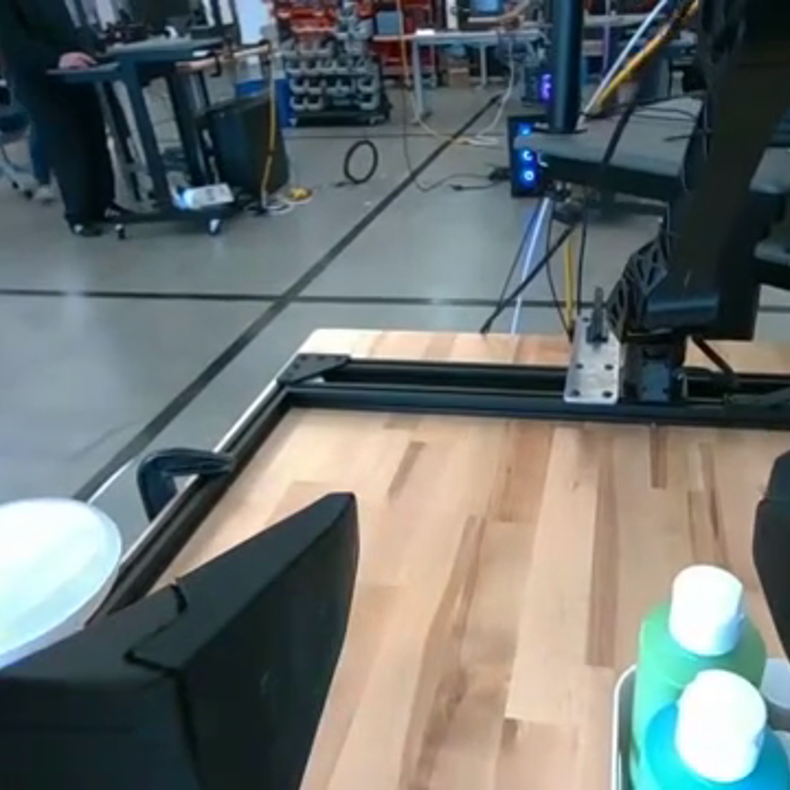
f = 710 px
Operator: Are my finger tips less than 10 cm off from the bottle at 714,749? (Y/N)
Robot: N.
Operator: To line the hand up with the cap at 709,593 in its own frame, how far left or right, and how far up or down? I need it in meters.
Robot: In the tool frame, pointing the fingers straight at the cap at 709,593 calls for a shift of 0.071 m to the right and 0.104 m down.
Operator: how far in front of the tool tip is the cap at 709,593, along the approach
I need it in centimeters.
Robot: The remaining forward travel before the fingers are even with the cap at 709,593 is 13.0 cm.
